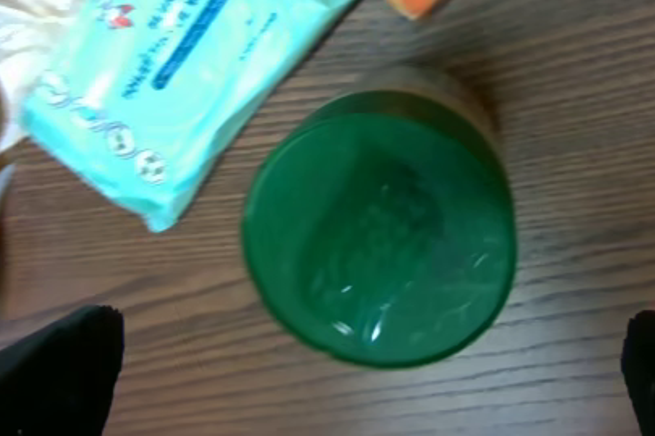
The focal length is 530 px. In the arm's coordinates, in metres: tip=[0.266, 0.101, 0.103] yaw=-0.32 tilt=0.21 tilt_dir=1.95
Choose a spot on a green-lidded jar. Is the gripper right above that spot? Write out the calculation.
Green-lidded jar: pixel (382, 228)
Spot straight below the gripper: (392, 259)
Error right in the picture ≈ -0.003 m
Error up in the picture ≈ 0.008 m
Picture right, in the arm's axes = (cos(yaw), sin(yaw)) = (cos(-0.32), sin(-0.32)) = (0.949, -0.315)
Picture up, in the arm's axes = (-sin(yaw), cos(yaw)) = (0.315, 0.949)
Move = error right * picture right + error up * picture up = -0.003 * (0.949, -0.315) + 0.008 * (0.315, 0.949) = (0.000, 0.009) m
New position = tip + move = (0.266, 0.101) + (0.000, 0.009) = (0.266, 0.110) m
Distance to move = sqrt(0.000^2 + 0.009^2) = 0.009 m
Lined up (within 0.02 m)? 0.009 < 0.02, so yes
